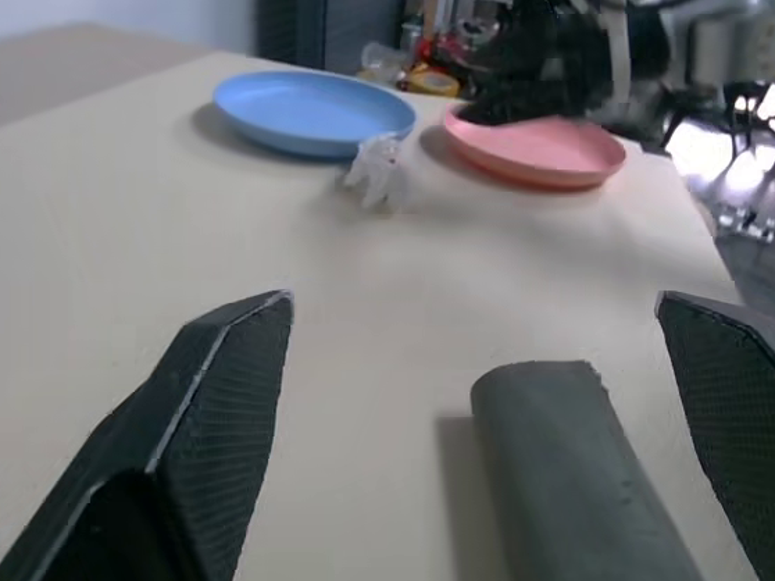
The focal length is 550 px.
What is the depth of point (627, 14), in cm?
34.4
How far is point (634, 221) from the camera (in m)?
0.482
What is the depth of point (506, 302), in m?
0.345
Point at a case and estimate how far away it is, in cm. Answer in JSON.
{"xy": [577, 480], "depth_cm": 19.6}
